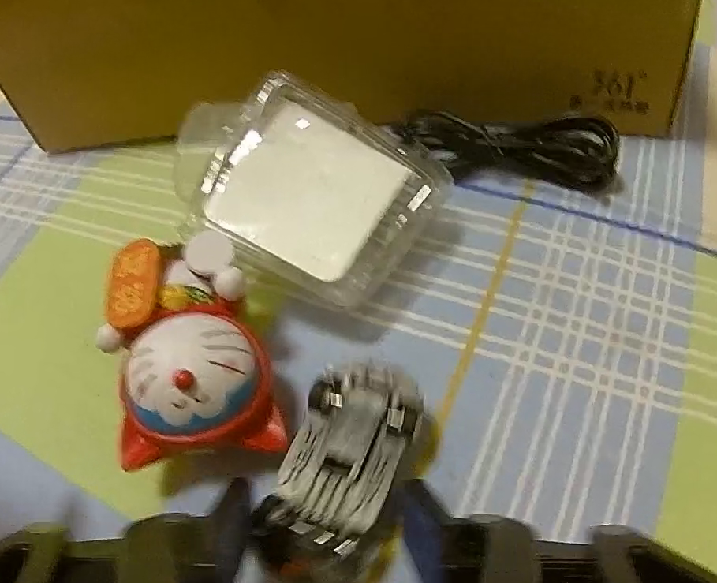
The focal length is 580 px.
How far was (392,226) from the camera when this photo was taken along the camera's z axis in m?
0.20

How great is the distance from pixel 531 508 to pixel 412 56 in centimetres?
17.7

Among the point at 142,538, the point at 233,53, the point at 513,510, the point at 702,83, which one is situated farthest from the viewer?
the point at 702,83

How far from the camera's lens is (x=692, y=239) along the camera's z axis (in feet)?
0.69

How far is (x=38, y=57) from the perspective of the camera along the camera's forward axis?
24.3 cm

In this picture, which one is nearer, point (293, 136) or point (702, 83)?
point (293, 136)

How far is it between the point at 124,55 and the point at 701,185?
10.41 inches

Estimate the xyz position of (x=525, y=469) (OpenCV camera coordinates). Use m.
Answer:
(0.051, 0.053, 0.168)

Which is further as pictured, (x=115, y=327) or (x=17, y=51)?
(x=17, y=51)

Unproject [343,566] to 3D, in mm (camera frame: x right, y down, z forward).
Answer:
(-4, 74, 148)

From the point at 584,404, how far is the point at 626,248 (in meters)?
0.07

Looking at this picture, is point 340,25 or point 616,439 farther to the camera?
point 340,25

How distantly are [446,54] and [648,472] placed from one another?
0.572ft

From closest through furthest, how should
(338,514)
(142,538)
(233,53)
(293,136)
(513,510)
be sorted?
(142,538)
(338,514)
(513,510)
(293,136)
(233,53)

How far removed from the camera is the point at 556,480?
6.48 inches

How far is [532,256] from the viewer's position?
216mm

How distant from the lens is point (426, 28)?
218 mm

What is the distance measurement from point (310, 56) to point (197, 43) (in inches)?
1.96

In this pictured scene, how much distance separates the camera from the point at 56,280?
24.3 centimetres

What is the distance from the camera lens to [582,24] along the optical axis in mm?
204

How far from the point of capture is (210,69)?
246 mm

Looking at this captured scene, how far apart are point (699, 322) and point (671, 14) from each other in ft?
0.39

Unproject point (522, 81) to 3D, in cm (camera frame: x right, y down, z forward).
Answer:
(7.0, -9.0, 23.3)
